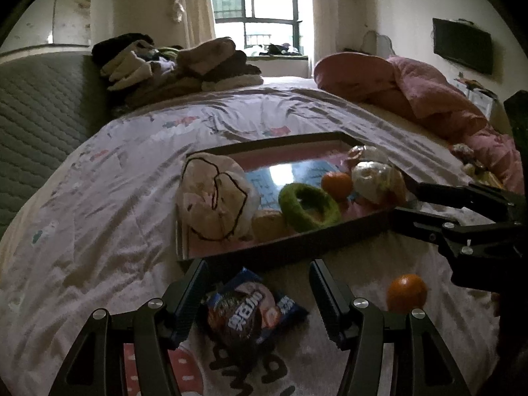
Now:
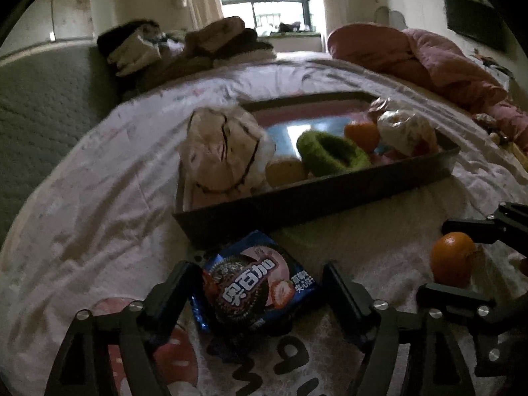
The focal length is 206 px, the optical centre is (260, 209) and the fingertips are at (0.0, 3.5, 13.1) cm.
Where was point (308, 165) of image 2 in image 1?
[287, 218]
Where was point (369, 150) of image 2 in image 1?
[342, 198]
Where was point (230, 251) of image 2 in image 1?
[226, 288]
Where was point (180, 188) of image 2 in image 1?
[179, 234]
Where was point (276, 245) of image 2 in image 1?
[261, 280]
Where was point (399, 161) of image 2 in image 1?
[366, 215]
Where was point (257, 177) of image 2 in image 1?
[245, 227]
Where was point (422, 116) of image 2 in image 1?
[393, 166]
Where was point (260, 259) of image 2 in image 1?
[250, 292]
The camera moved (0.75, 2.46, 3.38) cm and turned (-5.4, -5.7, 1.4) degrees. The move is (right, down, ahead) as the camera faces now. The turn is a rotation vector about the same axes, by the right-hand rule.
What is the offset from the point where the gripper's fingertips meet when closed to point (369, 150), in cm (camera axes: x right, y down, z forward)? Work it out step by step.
Same point in image 1: (342, 198)
Lens distortion: too large to triangulate
Depth ≈ 18.9 cm
Right of the camera ≈ 11.5 cm
Down from the camera ≈ -6.3 cm
Offset = (right, down, depth) − fingertips = (11.5, -6.3, 18.9) − (0.0, 3.5, 13.1) = (11.5, -9.8, 5.8) cm
Between the fingers? no
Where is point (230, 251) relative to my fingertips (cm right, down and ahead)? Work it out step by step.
Same point in image 1: (226, 288)
Lens distortion: too large to triangulate
Depth ≈ 11.4 cm
Right of the camera = (x − centre x) × depth / focal length = (230 − 260) × 11.4 / 206 = -1.7 cm
Down from the camera = (y − centre y) × depth / focal length = (251 − 209) × 11.4 / 206 = 2.3 cm
Offset = (right, down, depth) − fingertips = (-1.7, 2.3, 11.4) − (0.0, 3.5, 13.1) = (-1.7, -1.2, -1.7) cm
Between the fingers? maybe
